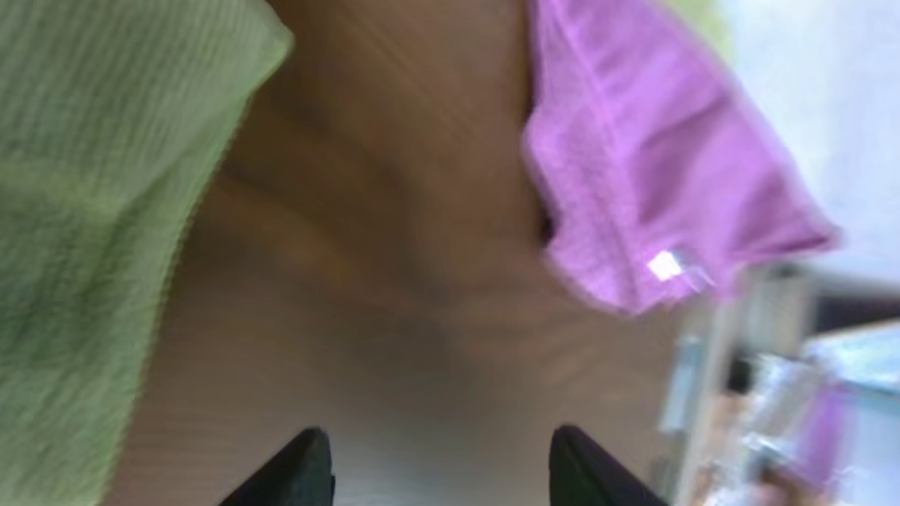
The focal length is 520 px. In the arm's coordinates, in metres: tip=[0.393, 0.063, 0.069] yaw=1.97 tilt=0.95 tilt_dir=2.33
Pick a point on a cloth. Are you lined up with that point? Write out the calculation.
Cloth: pixel (661, 169)
Where the gripper would land if lowered vertically: (209, 378)
Gap right in the image ≈ 0.247 m
Gap up in the image ≈ 0.069 m
Image right, in the arm's axes = (cos(yaw), sin(yaw)) = (cos(1.97), sin(1.97)) = (-0.389, 0.921)
Image up, in the arm's axes = (-sin(yaw), cos(yaw)) = (-0.921, -0.389)
Move = gap right × image right + gap up × image up = 0.247 × (-0.389, 0.921) + 0.069 × (-0.921, -0.389) = (-0.160, 0.201) m
Target = tip + move = (0.393, 0.063) + (-0.160, 0.201) = (0.233, 0.264) m
Distance to move = √((-0.160)² + 0.201²) = 0.257 m
Lined up (within 0.02 m)? 0.257 ≥ 0.02, so no
